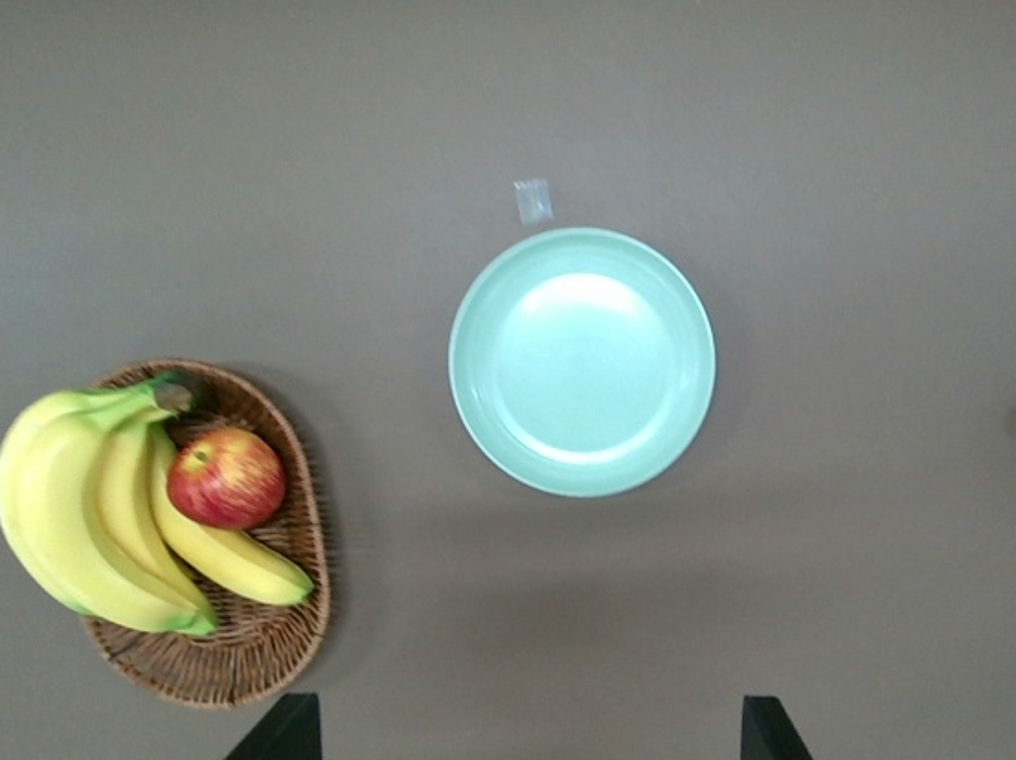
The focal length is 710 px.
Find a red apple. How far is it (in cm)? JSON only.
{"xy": [228, 483], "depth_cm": 51.1}
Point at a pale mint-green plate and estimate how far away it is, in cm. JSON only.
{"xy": [583, 351], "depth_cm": 54.7}
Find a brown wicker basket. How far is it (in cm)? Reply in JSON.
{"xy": [261, 645], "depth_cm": 57.4}
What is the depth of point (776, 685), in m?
0.582
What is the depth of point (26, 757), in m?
0.611
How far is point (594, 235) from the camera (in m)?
0.521
